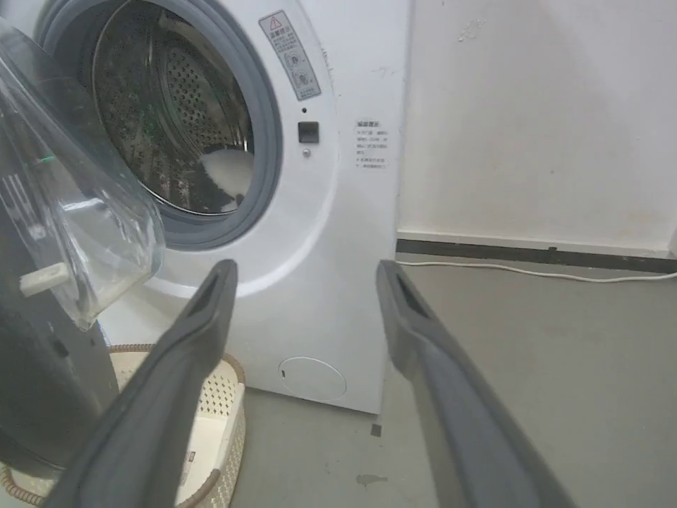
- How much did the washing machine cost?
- Can't tell from the photo.
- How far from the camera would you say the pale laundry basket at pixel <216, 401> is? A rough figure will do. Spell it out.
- fifty-seven centimetres
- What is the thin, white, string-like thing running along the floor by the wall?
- A white cable or cord.
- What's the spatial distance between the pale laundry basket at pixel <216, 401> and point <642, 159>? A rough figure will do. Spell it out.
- one hundred one centimetres
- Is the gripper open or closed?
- The gripper is open, with a wide gap between its two fingers.
